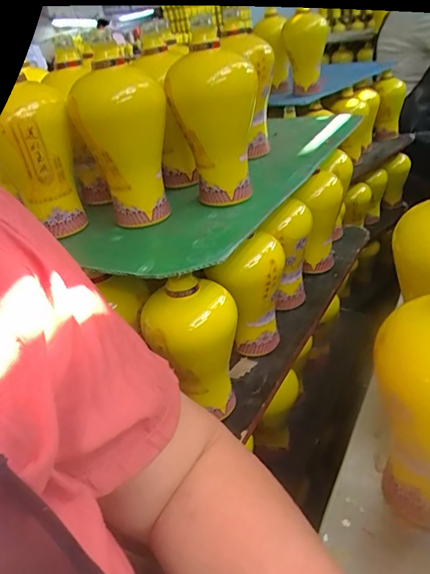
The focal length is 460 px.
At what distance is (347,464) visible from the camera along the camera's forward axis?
1.342ft

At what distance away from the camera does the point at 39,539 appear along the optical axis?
194 millimetres

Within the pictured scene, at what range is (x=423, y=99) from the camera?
1.02 meters

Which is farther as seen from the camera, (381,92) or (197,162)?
(381,92)

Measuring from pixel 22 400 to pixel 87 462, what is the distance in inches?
2.78

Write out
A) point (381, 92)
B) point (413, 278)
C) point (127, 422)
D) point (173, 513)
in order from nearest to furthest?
point (127, 422) < point (173, 513) < point (413, 278) < point (381, 92)

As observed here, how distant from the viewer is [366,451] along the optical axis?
1.372 ft

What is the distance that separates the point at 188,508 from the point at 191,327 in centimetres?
22.7

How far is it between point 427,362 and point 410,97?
37.93 inches

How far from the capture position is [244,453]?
31.8 centimetres

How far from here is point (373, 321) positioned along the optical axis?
1027 mm

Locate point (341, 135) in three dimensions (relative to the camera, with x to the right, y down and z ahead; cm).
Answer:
(19.3, -23.1, 70.0)

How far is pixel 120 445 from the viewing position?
0.829ft

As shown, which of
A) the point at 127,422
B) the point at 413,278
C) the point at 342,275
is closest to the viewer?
the point at 127,422

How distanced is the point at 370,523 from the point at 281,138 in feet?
1.87

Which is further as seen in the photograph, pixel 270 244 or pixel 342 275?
pixel 342 275

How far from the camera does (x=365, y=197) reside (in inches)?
46.05

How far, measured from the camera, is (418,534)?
0.35m

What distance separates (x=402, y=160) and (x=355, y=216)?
190 millimetres

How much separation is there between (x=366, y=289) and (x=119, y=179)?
1.23 metres

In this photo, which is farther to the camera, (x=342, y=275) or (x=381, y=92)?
(x=381, y=92)

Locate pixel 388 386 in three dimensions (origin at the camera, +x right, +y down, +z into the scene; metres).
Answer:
(0.116, 0.066, 0.307)

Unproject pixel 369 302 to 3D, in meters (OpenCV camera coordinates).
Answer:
(0.547, 0.055, 1.630)
